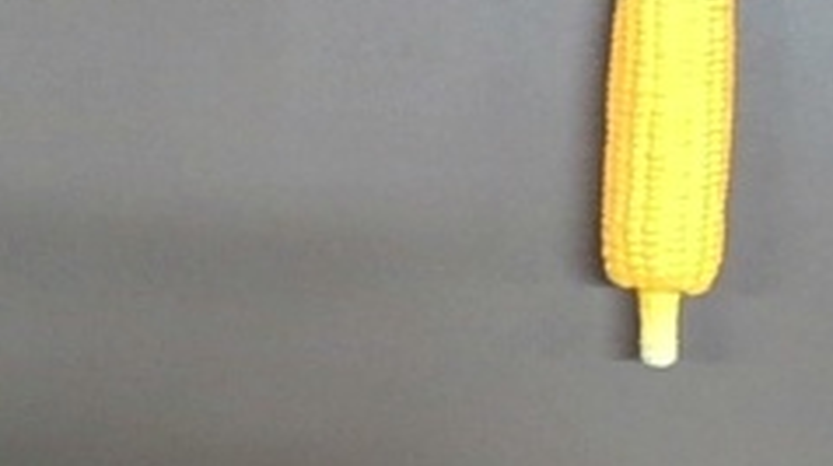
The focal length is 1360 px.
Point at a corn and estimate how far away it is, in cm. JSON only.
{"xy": [666, 155], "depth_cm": 51.0}
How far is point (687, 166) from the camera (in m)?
0.51
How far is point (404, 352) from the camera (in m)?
0.57
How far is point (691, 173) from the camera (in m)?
0.51
